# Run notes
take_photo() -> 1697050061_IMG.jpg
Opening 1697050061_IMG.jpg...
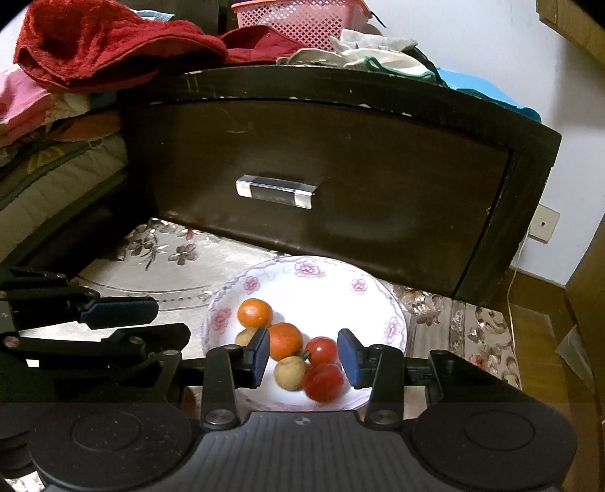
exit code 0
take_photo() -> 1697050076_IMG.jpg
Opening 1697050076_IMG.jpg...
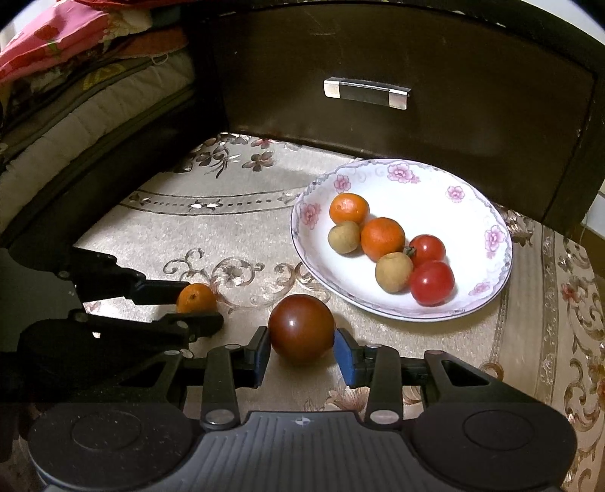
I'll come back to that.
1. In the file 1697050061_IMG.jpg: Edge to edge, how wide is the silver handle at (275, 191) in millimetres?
It measures about 27 millimeters.
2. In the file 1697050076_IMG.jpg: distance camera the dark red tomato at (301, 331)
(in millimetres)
Approximately 133 millimeters.
